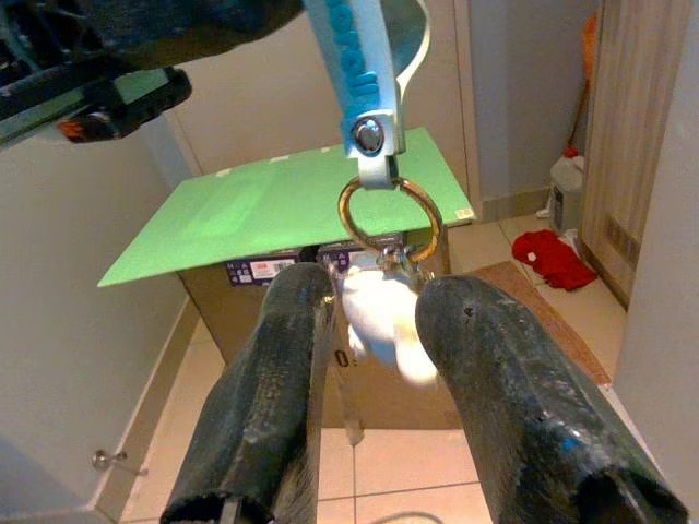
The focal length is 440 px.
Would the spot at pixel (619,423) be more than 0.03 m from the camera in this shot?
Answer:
Yes
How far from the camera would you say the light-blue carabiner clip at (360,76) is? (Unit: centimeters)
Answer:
Around 9.7 cm
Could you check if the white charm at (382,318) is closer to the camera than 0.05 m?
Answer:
No
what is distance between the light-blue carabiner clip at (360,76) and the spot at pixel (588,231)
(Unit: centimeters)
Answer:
Around 121.9 cm
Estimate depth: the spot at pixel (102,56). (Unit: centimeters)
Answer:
Around 11.2 cm
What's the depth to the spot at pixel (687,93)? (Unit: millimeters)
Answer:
Around 548 mm
